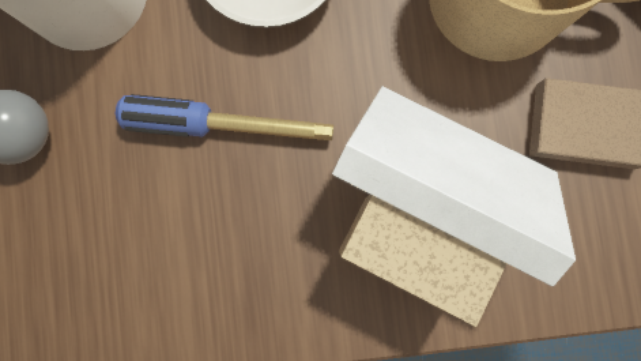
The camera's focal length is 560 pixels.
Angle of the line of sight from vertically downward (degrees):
5°
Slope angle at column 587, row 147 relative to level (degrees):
0°
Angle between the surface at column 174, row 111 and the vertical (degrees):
82°
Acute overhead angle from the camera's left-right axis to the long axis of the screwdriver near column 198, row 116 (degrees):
6°
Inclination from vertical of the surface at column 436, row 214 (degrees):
55°
